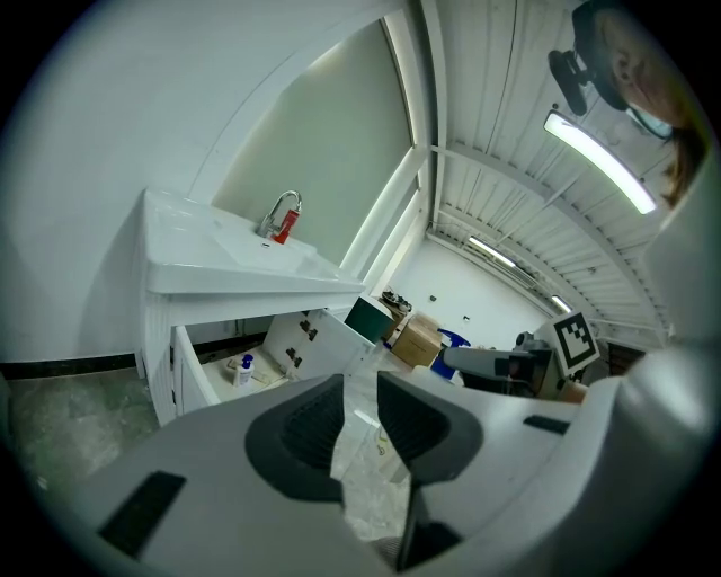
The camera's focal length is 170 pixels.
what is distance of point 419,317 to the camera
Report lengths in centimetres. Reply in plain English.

Measured from the camera, point 419,317 is 295.4 cm away.

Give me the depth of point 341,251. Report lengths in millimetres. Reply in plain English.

The range from the camera to point 341,251 is 1962 mm.

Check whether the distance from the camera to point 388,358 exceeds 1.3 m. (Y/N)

Y.

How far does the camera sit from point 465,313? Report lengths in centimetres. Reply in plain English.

Measured from the camera, point 465,313 is 431.6 cm away.

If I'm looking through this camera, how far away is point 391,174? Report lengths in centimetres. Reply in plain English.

In camera coordinates, point 391,174 has a depth of 185.4 cm.

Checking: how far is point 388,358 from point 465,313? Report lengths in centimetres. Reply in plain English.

The Euclidean distance from point 388,358 to point 465,313 measures 338.0 cm.

